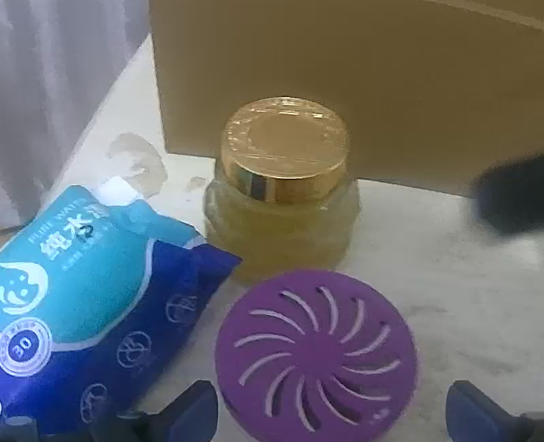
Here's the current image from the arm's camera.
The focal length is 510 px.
**How far off is point (451, 11) from whoever took this picture in mm?**
I'd say 178 mm.

**What's the range from the camera to point (370, 130) in mm?**
Point (370, 130) sits about 233 mm away.

**Am I right that point (183, 419) is closer to the camera than point (15, 258), or not?**
Yes

**How far into the scene is point (516, 264), counting from the camera in mm?**
236 mm or so.

**What's the distance from my viewpoint to point (255, 195) in mm?**
Close to 191 mm.

